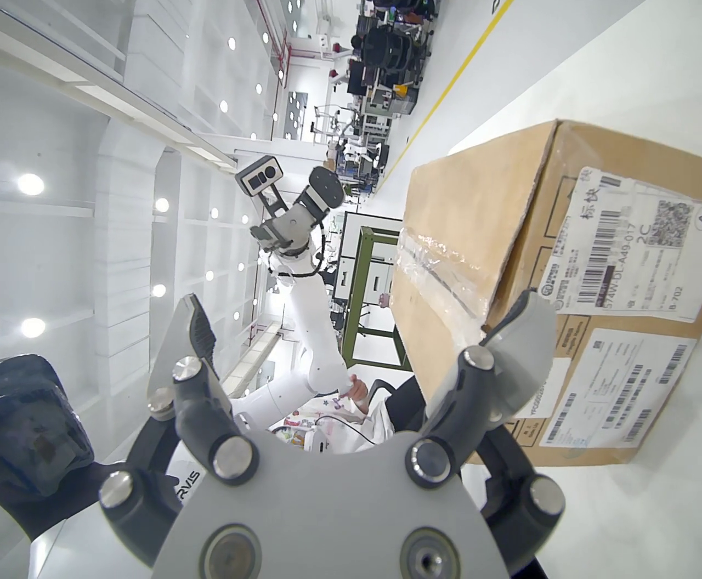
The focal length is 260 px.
* **camera distance difference the spot at (460, 240) vs the spot at (555, 215):** 7 cm
* **deeper of the spot at (469, 290) and the spot at (209, 178):** The spot at (209, 178)
* **the box at pixel (471, 245) z-depth:** 19 cm
